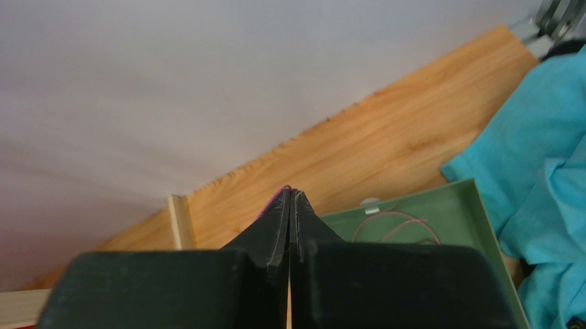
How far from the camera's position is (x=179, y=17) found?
210mm

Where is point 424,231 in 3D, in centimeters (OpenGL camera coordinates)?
(14.0, -7.1, -30.5)

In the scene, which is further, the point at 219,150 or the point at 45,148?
the point at 219,150

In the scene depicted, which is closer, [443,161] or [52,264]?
[443,161]

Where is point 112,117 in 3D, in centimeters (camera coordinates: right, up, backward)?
(-16.3, 4.3, -27.1)

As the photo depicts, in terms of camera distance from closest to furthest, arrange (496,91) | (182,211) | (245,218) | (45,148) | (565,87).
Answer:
1. (565,87)
2. (45,148)
3. (496,91)
4. (245,218)
5. (182,211)

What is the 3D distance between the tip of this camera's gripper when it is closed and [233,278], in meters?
0.116

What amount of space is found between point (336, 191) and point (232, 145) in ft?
0.467

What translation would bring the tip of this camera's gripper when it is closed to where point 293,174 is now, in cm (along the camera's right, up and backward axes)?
(0.6, 0.2, -23.8)

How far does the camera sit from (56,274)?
0.536m

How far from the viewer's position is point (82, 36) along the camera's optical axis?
0.200 m

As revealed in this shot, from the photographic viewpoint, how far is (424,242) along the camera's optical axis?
0.302m

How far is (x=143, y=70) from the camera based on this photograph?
0.780ft

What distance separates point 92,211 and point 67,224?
4.7 centimetres

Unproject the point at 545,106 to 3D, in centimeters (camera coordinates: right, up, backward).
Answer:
(21.4, 4.8, -24.4)

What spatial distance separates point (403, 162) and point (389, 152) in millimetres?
20

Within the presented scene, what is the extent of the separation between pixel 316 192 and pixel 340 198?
0.032 metres

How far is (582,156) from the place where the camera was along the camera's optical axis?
0.662 ft

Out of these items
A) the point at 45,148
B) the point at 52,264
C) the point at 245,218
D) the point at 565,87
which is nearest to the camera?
the point at 565,87

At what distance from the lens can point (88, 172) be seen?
329 mm

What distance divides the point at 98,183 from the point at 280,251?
359 millimetres

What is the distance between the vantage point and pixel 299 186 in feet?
1.245

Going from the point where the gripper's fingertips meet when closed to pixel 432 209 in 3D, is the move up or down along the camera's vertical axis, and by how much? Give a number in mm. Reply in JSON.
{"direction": "down", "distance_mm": 31}

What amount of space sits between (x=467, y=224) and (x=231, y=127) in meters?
0.268

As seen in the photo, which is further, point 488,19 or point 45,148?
point 488,19

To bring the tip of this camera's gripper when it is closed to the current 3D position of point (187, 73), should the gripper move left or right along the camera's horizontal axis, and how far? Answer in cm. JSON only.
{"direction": "left", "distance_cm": 8.7}

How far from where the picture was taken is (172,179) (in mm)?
398
